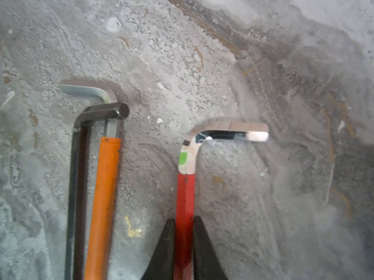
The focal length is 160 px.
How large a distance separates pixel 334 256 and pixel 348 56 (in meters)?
0.113

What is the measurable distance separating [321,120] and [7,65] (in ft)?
0.708

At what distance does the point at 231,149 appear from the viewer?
10.0 centimetres

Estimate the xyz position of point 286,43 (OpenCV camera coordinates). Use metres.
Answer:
(0.064, -0.058, 0.101)

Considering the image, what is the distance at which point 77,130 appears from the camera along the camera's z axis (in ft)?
0.314

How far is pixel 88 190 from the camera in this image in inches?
4.03

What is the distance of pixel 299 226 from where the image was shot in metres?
0.097

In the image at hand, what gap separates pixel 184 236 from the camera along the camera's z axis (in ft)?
0.285

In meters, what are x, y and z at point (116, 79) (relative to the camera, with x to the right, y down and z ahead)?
(-0.048, -0.039, 0.104)

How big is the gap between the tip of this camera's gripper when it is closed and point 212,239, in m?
0.022

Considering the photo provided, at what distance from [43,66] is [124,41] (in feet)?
0.198

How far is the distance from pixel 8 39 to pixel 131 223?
15.2 cm

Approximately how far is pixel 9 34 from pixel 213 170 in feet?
0.563

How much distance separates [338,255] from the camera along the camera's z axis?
96mm

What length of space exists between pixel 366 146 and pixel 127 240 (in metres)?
0.156

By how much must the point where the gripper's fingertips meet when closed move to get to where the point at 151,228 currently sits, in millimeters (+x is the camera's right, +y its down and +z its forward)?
(-19, 4, 5)

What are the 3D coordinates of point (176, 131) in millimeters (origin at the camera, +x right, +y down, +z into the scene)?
(-7, -5, 101)

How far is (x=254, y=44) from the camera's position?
0.101 meters

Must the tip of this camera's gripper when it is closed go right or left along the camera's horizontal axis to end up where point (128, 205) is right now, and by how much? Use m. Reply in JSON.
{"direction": "left", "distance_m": 0.034}

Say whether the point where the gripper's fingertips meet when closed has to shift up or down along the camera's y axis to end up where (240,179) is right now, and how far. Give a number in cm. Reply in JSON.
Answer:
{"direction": "up", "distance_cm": 2.6}

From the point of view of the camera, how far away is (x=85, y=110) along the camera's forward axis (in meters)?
0.094

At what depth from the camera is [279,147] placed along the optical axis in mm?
99
